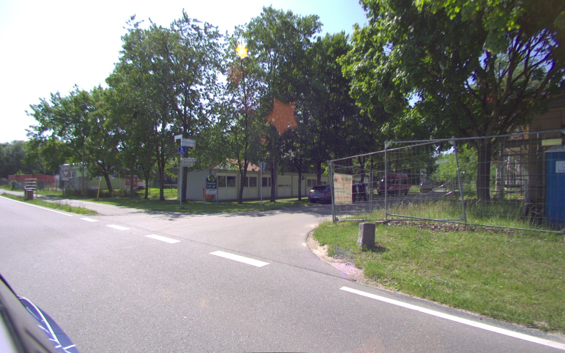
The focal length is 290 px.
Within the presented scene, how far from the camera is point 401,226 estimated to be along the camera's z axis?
7.00 meters

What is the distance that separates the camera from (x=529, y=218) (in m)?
5.70

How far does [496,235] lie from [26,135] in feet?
137

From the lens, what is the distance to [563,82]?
8621 mm

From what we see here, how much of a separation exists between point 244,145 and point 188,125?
18.4 ft

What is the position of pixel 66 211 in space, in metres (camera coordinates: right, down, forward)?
(-10.89, 1.83, 15.13)

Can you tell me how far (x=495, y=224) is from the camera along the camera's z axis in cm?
609

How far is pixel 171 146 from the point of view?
23.3 m

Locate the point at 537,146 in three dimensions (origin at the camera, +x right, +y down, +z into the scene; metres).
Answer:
(12.81, -1.42, 14.49)

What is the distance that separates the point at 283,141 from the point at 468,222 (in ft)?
63.3

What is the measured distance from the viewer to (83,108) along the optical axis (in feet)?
110

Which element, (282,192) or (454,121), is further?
(282,192)

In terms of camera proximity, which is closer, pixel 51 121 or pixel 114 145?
pixel 114 145

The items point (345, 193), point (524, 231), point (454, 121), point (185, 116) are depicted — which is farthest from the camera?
point (185, 116)

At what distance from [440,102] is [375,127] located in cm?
1600

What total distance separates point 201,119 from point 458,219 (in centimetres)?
2210

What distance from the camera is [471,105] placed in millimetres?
10634

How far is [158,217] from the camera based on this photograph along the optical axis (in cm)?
1300

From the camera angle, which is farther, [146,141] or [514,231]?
[146,141]

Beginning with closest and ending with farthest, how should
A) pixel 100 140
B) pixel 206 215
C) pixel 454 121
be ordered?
pixel 454 121 < pixel 206 215 < pixel 100 140

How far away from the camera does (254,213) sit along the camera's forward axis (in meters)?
14.9

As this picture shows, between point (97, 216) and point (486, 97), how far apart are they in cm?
1757

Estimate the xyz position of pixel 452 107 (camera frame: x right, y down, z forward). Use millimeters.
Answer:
(7111, -2697, 12004)
